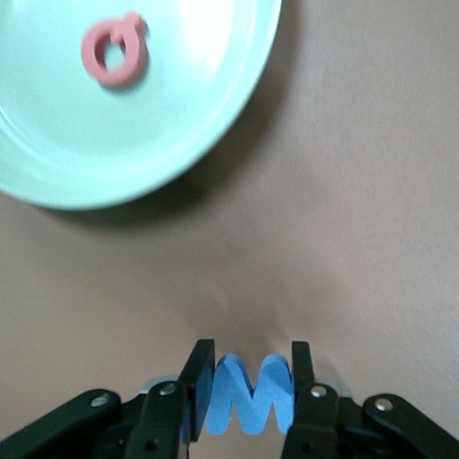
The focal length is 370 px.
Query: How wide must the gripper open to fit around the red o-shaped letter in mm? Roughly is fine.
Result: 33 mm
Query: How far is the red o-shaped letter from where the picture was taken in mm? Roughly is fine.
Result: 181 mm
